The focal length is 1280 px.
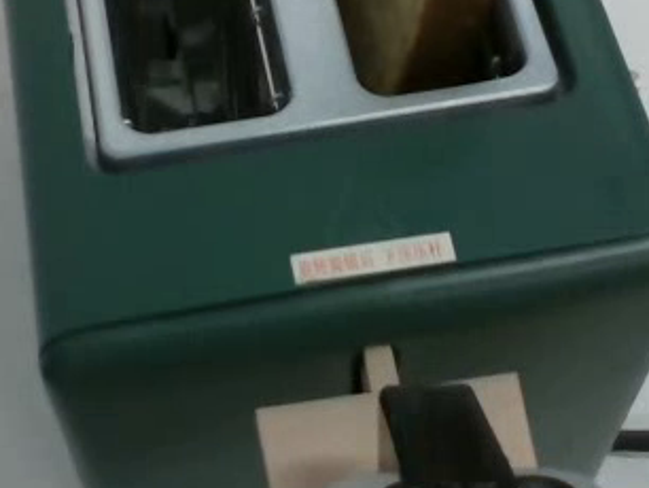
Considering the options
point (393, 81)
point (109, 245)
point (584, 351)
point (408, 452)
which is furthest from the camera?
point (393, 81)

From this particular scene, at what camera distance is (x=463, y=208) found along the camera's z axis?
24.7cm

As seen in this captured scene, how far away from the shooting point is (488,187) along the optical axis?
0.249 metres

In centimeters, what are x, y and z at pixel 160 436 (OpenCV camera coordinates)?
(-3.3, 3.9, 25.8)

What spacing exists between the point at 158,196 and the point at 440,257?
55 millimetres

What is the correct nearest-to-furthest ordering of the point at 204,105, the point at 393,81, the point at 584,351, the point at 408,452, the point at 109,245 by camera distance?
the point at 408,452 → the point at 109,245 → the point at 584,351 → the point at 393,81 → the point at 204,105

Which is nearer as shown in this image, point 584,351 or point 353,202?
point 353,202

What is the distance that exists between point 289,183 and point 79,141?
0.142ft

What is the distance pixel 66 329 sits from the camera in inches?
9.18

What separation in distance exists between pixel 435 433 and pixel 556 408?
4.68 inches

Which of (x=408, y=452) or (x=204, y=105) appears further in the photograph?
(x=204, y=105)

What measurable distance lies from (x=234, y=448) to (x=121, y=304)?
5.3 cm

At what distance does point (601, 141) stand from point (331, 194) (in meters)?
0.054

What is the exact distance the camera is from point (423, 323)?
242 millimetres

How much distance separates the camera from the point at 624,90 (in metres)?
0.264

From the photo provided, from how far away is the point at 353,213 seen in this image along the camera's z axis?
0.246 metres

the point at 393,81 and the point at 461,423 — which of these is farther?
the point at 393,81

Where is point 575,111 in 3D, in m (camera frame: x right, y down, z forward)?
(0.049, -0.026, 0.259)

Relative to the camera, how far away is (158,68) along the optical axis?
0.395 metres

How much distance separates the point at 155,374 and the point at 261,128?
0.054 metres

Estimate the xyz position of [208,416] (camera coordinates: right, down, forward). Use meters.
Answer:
(-0.023, 0.035, 0.255)

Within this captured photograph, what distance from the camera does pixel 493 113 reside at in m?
0.258

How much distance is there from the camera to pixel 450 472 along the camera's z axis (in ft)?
0.538
